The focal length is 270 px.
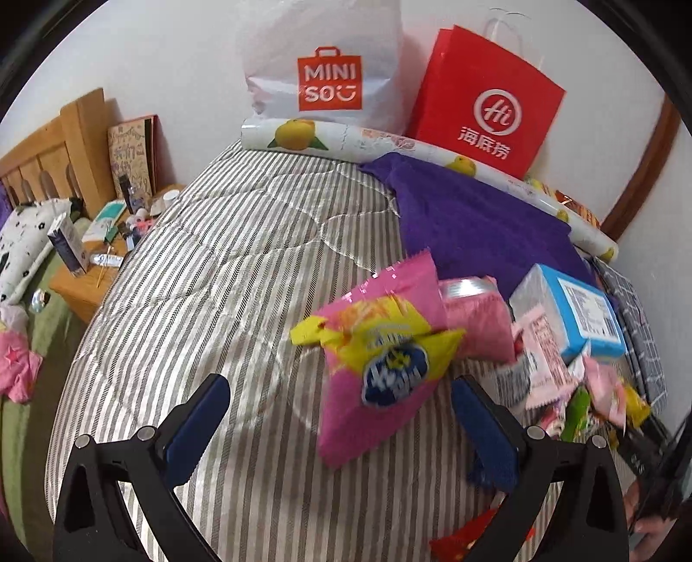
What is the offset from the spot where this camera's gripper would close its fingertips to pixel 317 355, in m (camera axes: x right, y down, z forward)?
(-0.015, 0.001, 0.039)

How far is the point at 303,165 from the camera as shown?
1.072ft

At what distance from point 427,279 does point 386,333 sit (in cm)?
4.9

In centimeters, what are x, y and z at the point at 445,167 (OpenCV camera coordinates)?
(15.2, -19.2, 33.2)

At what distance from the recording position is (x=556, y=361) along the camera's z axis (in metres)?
0.153

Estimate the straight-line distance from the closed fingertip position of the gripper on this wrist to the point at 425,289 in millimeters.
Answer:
63

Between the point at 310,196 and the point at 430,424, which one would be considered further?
the point at 310,196

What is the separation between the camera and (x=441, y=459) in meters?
0.138

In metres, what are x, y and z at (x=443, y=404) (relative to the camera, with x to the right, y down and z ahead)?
(0.070, 0.071, 0.161)

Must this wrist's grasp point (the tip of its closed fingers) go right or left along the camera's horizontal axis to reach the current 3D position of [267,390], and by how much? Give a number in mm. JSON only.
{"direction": "left", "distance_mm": 43}

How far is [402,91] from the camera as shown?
0.302 m

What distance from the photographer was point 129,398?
121 millimetres

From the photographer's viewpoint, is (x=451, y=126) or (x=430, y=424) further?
(x=451, y=126)

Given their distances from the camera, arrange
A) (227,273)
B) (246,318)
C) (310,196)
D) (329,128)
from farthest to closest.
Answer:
(329,128)
(310,196)
(227,273)
(246,318)

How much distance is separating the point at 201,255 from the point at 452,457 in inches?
9.68

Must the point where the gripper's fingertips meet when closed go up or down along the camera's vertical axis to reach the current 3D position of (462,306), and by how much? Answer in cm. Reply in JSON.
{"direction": "up", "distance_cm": 3.1}

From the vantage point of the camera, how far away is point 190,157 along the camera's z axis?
19.56 inches

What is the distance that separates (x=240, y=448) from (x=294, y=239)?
17.7cm

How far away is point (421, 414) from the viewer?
155 millimetres

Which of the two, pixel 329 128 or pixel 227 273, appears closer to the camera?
pixel 227 273

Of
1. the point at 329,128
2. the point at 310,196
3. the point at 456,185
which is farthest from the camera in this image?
the point at 456,185

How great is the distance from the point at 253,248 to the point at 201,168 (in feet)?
1.592

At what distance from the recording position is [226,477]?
112mm

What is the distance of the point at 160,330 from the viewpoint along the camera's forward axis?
0.155 meters

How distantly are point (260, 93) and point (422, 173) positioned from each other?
10.55 inches

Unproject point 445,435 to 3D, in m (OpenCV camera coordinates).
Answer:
(0.069, 0.089, 0.148)

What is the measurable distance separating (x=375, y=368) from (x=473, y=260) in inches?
5.95
